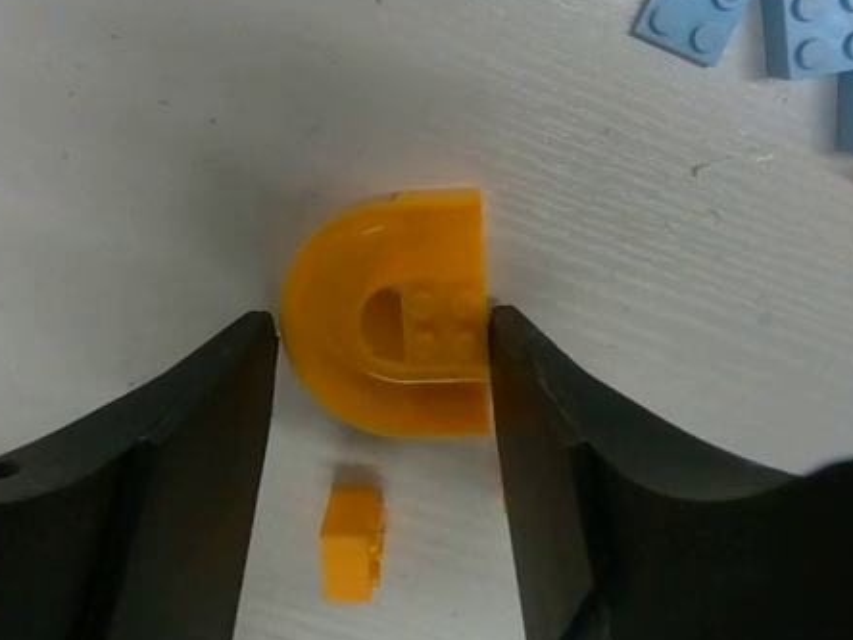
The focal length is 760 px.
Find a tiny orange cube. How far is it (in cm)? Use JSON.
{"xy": [352, 535], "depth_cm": 15.1}
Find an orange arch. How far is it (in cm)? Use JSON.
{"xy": [327, 327], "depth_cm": 14.4}
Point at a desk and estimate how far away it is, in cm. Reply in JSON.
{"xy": [58, 29], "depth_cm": 14.3}
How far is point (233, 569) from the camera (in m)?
0.113
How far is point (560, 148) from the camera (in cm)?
14.3
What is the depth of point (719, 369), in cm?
15.2
